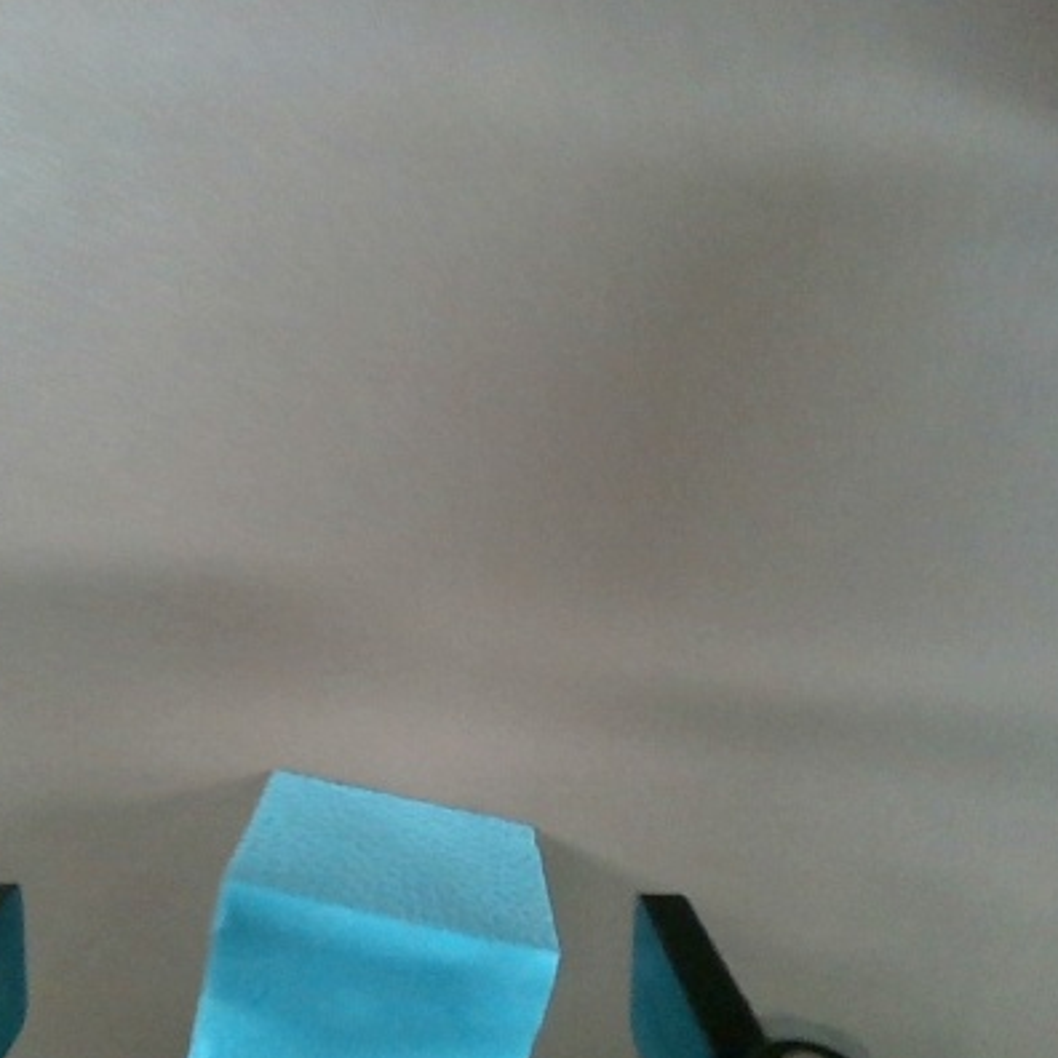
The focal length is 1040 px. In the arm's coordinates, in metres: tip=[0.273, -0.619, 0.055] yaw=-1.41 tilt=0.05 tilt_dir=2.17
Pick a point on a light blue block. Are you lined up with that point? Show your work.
Light blue block: pixel (383, 955)
Where the gripper would land: (334, 930)
Error right in the image ~ 0.007 m
Error up in the image ~ -0.004 m
Image right, in the arm's axes = (cos(yaw), sin(yaw)) = (cos(-1.41), sin(-1.41)) = (0.160, -0.987)
Image up, in the arm's axes = (-sin(yaw), cos(yaw)) = (0.987, 0.160)
Move = error right * image right + error up * image up = 0.007 * (0.160, -0.987) + (-0.004) * (0.987, 0.160) = (-0.003, -0.008) m
Target = tip + move = (0.273, -0.619) + (-0.003, -0.008) = (0.270, -0.627) m
Length of the move = sqrt((-0.003)**2 + (-0.008)**2) = 0.009 m
Lined up (within 0.02 m)? 0.009 < 0.02, so yes
